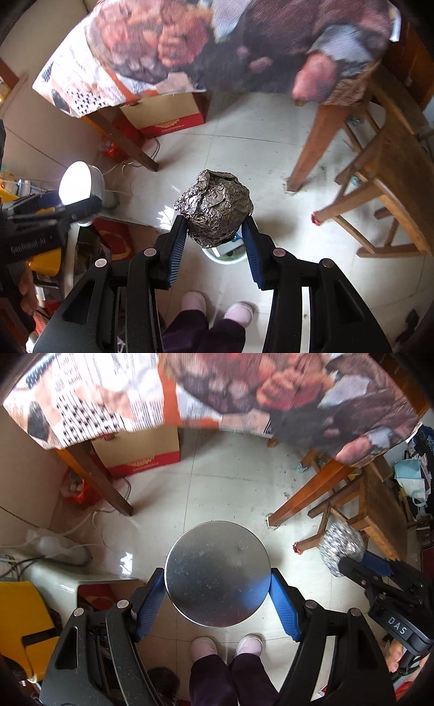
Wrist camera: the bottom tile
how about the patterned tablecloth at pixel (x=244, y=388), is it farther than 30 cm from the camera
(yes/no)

no

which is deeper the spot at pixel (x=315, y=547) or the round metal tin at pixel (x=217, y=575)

The spot at pixel (x=315, y=547), I'd say.

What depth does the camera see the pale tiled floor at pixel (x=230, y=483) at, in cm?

Around 79.0 cm.

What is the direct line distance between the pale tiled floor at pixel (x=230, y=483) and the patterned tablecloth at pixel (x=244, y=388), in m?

roughly 0.642 m

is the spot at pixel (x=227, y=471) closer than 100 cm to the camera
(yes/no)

yes

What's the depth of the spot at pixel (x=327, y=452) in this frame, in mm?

234 mm from the camera.

